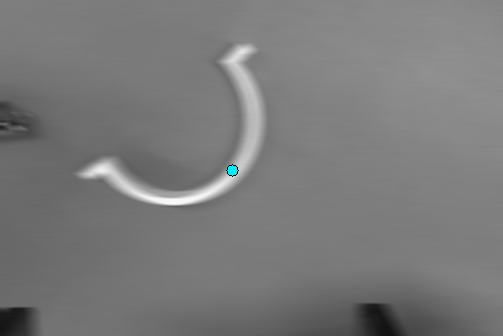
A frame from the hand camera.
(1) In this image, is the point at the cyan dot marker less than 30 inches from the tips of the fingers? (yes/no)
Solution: Yes.
